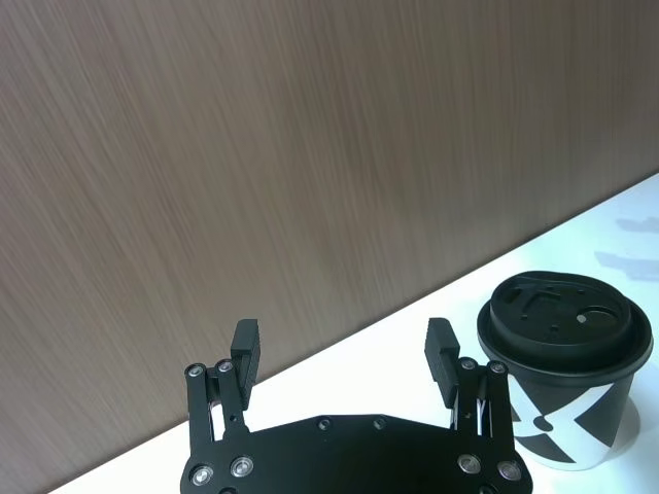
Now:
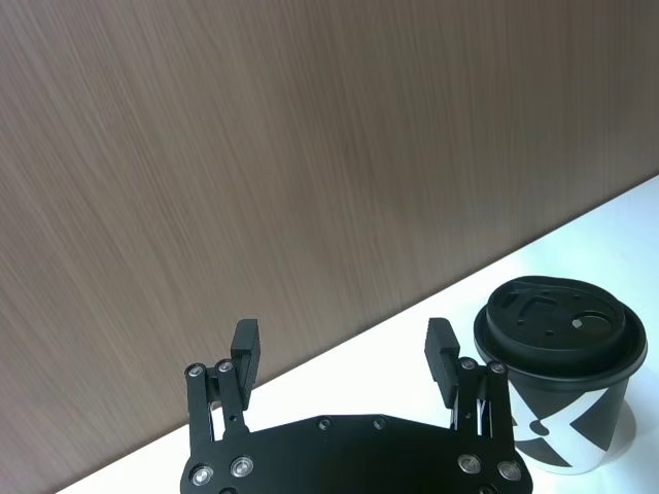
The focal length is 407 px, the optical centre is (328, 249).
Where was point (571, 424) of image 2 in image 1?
[576, 420]
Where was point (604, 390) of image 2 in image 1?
[609, 386]
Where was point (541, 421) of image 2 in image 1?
[545, 417]
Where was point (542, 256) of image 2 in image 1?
[546, 251]
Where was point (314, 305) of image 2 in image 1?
[316, 300]
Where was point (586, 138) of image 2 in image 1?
[590, 133]
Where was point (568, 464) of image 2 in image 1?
[572, 460]
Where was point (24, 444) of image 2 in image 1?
[25, 438]
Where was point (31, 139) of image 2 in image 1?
[31, 132]
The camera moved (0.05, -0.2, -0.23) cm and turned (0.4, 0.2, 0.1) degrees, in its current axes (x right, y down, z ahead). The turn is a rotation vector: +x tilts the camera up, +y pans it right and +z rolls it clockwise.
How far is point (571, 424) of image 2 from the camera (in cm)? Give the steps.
Same point in image 1: (576, 420)
Lens distortion: small
Without the rotation = (576, 420) rotated by (-0.4, -0.2, -0.1) degrees = (575, 423)
Disparity in x = 575 - 571 = 4 px, too small to triangulate
Estimated depth: about 22.7 cm
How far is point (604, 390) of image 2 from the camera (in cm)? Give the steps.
Same point in image 1: (609, 386)
Lens distortion: small
Without the rotation = (609, 386) rotated by (-0.4, -0.2, -0.1) degrees = (608, 388)
Disparity in x = 608 - 604 = 4 px, too small to triangulate
Estimated depth: about 21.3 cm
